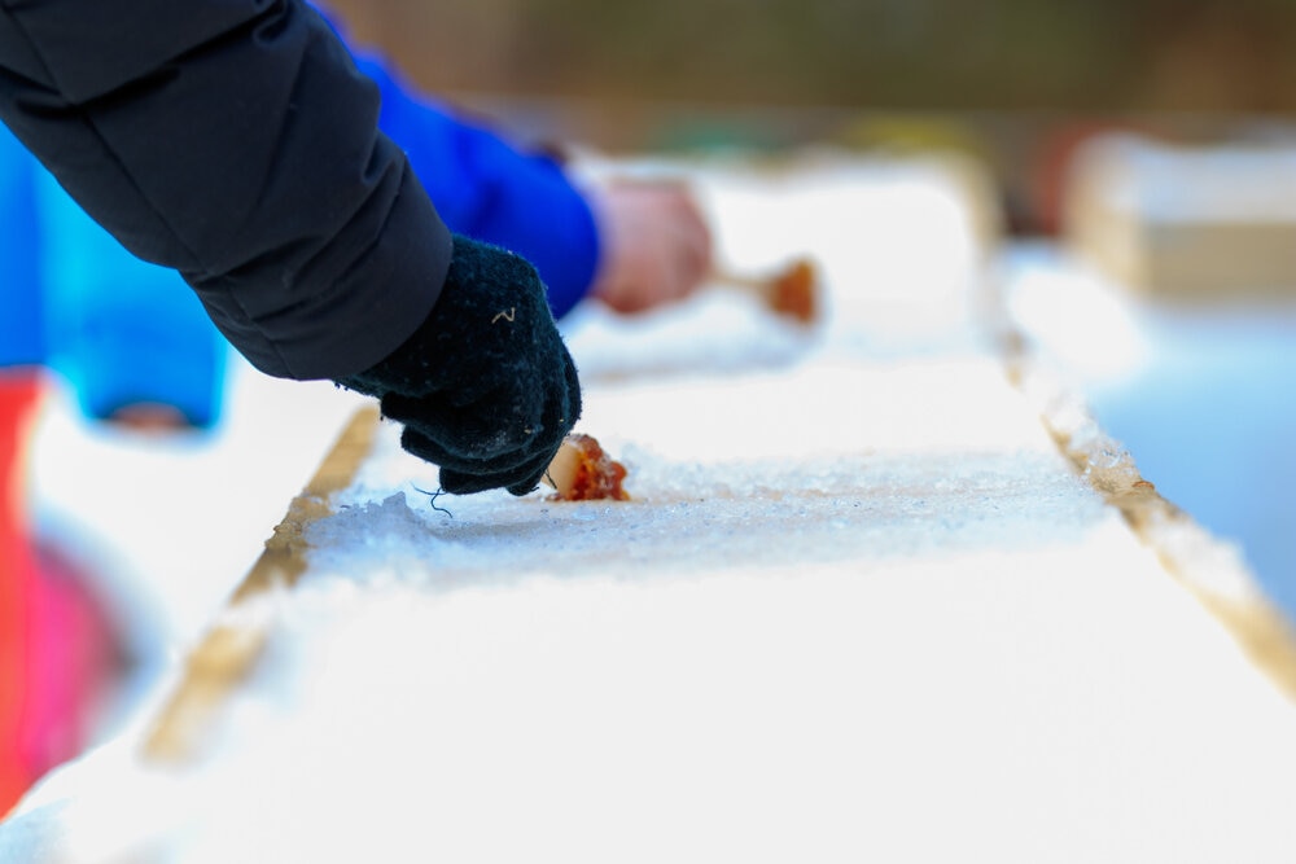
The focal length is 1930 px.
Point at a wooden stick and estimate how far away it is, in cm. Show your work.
Location: (780, 289)
Edge pixels: (712, 275), (817, 298)
Apparent size = √((817 - 712)² + (298 - 275)²) = 107 px
True size ≈ 7.5 cm
Depth = focal length × true size / apparent size = 1930 × 7.5 / 107 = 135.3 cm
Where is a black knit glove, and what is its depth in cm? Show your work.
Location: (482, 377)
Edge pixels: (474, 491), (487, 245)
Apparent size = √((487 - 474)² + (491 - 245)²) = 246 px
True size ≈ 10.5 cm
Depth = focal length × true size / apparent size = 1930 × 10.5 / 246 = 82.4 cm
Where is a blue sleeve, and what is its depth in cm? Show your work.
Location: (494, 189)
Edge pixels: (357, 60), (592, 277)
Apparent size = √((592 - 357)² + (277 - 60)²) = 320 px
True size ≈ 19.5 cm
Depth = focal length × true size / apparent size = 1930 × 19.5 / 320 = 117.6 cm
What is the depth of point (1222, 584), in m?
0.759
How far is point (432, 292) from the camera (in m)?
0.811
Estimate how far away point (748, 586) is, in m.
0.758
